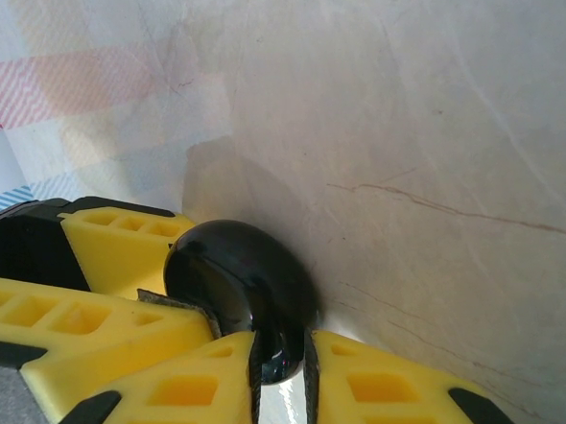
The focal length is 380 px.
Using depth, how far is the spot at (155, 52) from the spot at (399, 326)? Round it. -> approx 10 centimeters
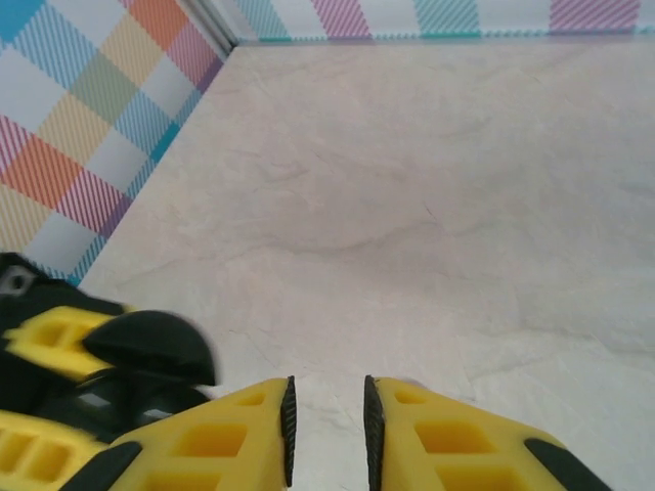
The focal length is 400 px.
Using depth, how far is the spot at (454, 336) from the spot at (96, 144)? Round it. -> approx 66 centimeters
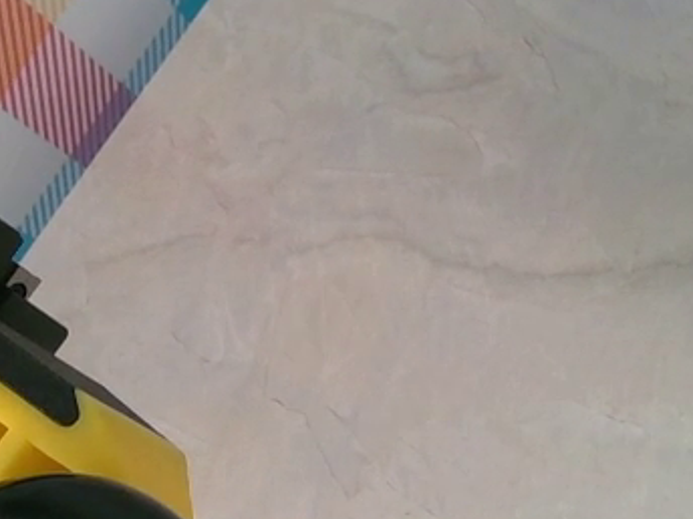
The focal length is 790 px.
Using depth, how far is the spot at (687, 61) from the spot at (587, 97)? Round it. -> approx 5 centimeters
